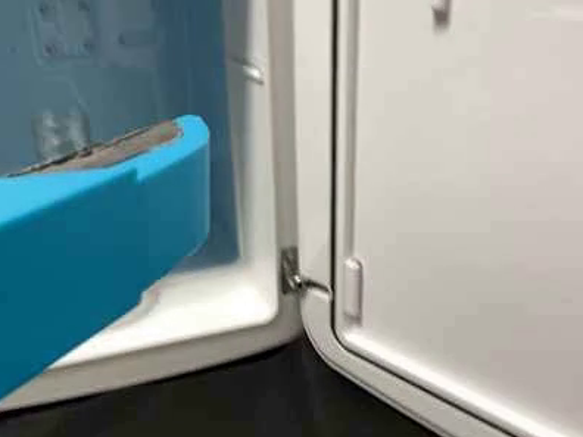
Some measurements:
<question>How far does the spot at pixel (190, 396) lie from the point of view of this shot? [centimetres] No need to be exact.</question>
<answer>39cm</answer>
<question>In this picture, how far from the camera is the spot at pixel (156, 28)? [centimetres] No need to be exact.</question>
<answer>53cm</answer>
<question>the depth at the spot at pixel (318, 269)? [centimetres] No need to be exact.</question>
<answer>39cm</answer>
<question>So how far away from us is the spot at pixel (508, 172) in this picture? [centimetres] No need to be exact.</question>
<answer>29cm</answer>
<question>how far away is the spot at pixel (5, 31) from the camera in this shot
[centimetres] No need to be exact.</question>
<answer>48cm</answer>
